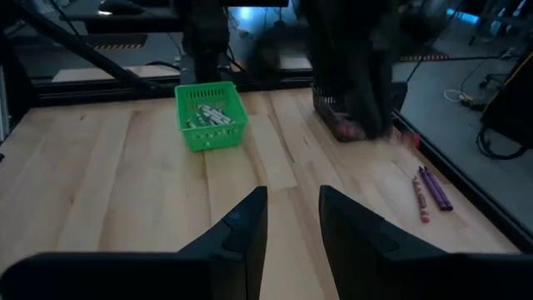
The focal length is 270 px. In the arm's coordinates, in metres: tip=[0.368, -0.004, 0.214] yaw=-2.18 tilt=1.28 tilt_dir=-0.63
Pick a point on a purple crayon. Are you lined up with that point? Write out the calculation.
Purple crayon: at (426, 170)
Spot straight below the gripper: below the image
Error right in the image ~ 0.267 m
Error up in the image ~ 0.266 m
Image right, in the arm's axes = (cos(yaw), sin(yaw)) = (cos(-2.18), sin(-2.18)) = (-0.572, -0.820)
Image up, in the arm's axes = (-sin(yaw), cos(yaw)) = (0.820, -0.572)
Move = error right * image right + error up * image up = 0.267 * (-0.572, -0.820) + 0.266 * (0.820, -0.572) = (0.065, -0.371) m
New position = tip + move = (0.368, -0.004) + (0.065, -0.371) = (0.433, -0.375) m
Length of the move = sqrt(0.065**2 + (-0.371)**2) = 0.377 m
Lined up (within 0.02 m)? 0.377 >= 0.02, so no
